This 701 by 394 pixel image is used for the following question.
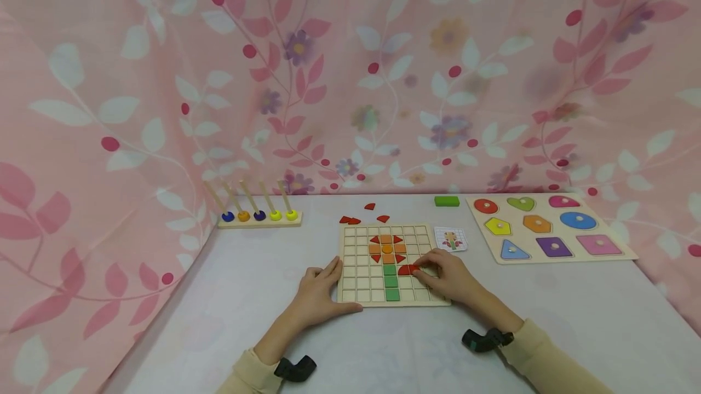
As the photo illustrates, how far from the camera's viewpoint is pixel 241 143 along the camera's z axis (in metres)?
0.630

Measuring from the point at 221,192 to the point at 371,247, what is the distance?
40.7 centimetres

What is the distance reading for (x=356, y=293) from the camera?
518 millimetres

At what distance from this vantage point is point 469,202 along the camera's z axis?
2.263 feet

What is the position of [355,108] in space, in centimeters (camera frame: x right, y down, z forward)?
(0.5, -22.2, 57.6)

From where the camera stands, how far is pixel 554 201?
26.35 inches

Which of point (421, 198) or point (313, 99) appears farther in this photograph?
point (421, 198)

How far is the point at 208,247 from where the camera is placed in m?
0.625

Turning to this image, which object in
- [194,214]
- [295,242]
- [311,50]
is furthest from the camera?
[295,242]

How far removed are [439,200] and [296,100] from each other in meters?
0.455

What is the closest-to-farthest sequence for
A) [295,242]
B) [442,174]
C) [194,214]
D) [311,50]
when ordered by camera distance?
[311,50], [194,214], [295,242], [442,174]

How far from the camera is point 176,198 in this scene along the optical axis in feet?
1.611

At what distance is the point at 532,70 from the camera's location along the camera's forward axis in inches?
19.91

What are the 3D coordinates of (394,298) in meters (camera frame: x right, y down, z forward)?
(0.082, 0.223, 0.507)

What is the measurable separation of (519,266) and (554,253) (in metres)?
0.088

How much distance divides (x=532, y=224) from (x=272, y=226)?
25.45 inches

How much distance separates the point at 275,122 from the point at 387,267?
1.468 feet

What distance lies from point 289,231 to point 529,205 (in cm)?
62.3

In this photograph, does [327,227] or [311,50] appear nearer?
[311,50]

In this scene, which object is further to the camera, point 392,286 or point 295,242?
point 295,242

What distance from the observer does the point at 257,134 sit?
64.4cm

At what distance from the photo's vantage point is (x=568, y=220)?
0.620 m

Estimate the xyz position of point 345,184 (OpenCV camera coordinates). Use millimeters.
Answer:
(-22, -42, 743)
